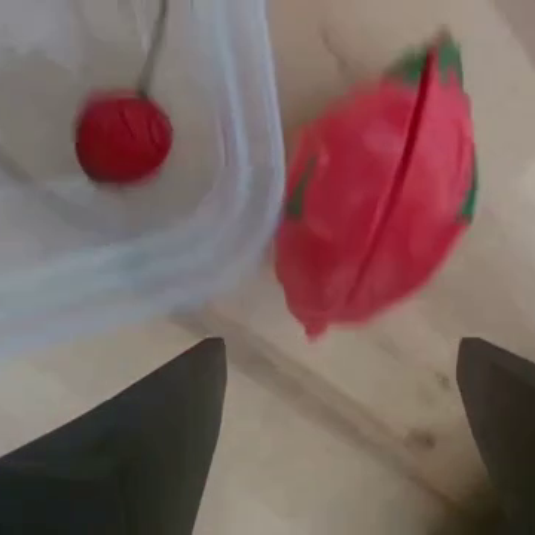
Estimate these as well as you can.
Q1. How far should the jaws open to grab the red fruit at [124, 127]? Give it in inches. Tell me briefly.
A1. Maybe 0.9 inches.

